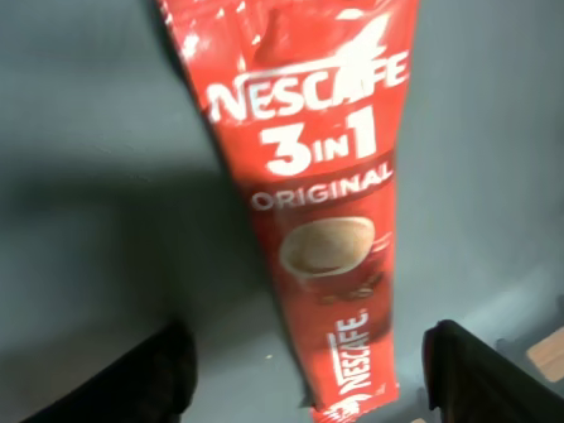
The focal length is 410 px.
gripper-frame up/down to the red packet at pixel x=294, y=35: 6.8 centimeters up.
distance from camera to the red packet at pixel x=294, y=35: 5.3 centimeters.
